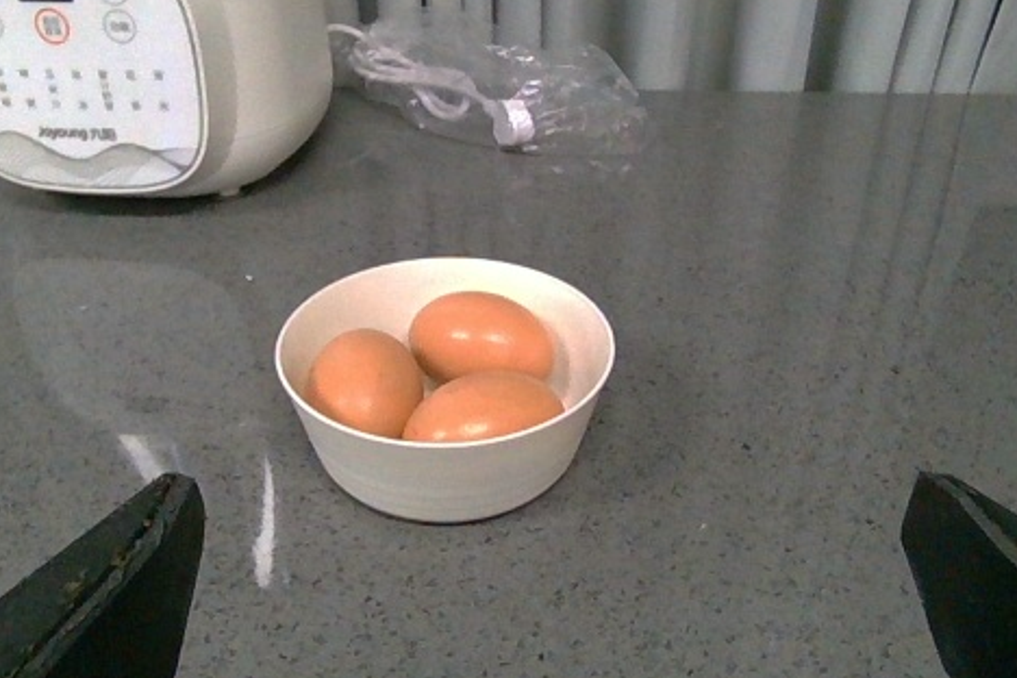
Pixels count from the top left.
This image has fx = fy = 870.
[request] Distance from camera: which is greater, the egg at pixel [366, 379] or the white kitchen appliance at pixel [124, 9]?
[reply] white kitchen appliance
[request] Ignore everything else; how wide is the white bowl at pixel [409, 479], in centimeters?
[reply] 10.9
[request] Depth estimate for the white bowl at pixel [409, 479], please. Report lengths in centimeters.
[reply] 27.3
